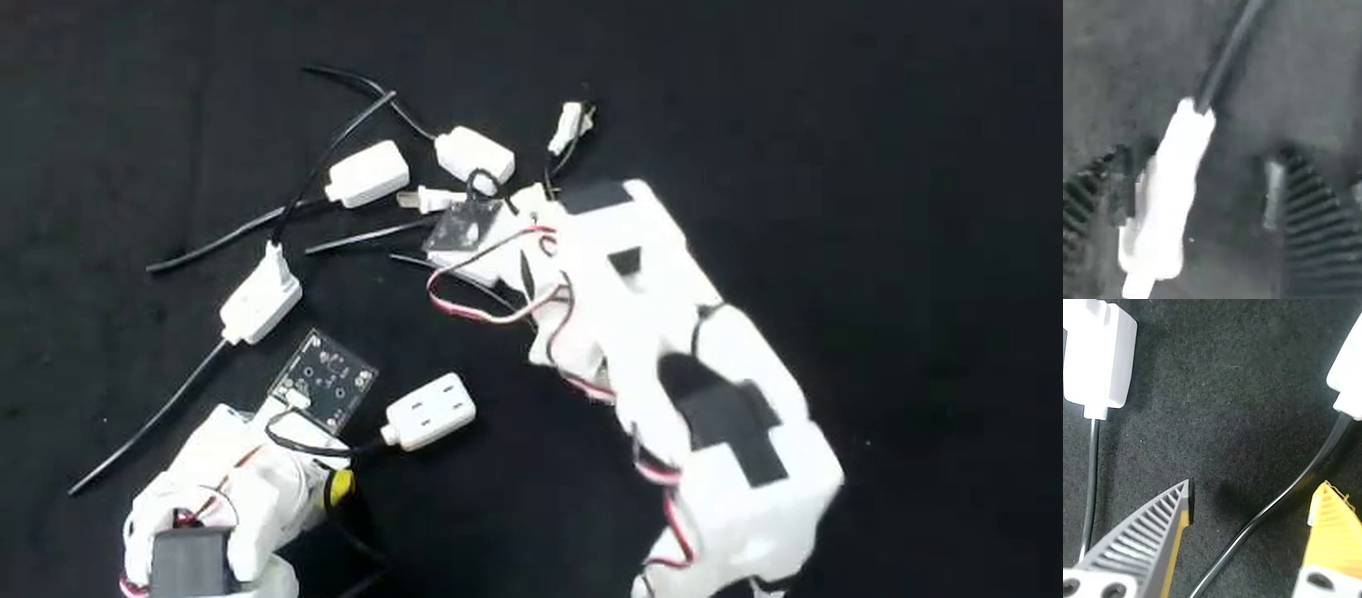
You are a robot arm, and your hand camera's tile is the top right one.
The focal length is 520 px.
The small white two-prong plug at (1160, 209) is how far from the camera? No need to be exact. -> 12 cm.
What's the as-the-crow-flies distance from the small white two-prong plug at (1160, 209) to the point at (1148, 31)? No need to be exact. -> 4 cm.
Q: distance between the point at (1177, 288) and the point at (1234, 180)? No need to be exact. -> 5 cm.
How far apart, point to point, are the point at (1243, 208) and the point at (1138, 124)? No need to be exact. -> 4 cm.
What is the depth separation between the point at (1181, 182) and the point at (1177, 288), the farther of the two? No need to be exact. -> 4 cm.
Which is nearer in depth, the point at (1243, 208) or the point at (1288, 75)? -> The point at (1288, 75).
